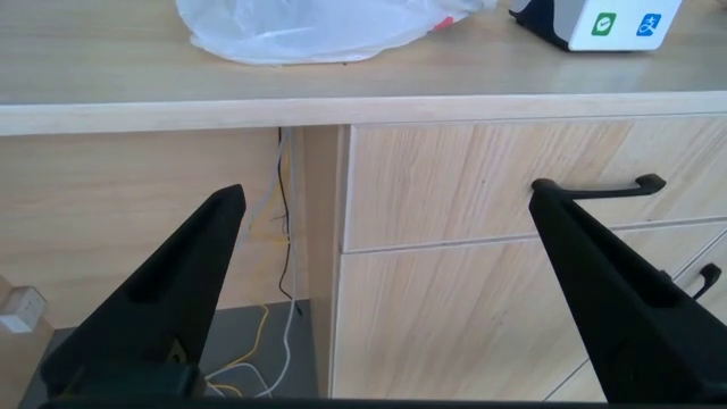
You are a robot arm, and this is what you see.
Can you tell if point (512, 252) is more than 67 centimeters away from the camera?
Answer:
no
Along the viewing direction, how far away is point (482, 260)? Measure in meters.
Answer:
0.402 meters
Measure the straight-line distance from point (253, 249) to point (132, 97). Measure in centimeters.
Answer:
78.6 centimeters
